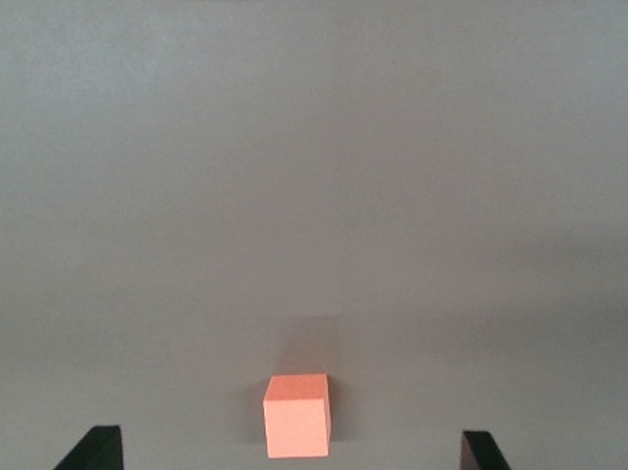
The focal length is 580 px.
A grasp on the orange block seen at (296, 404) requires a jaw opening of about 2.5 inches.
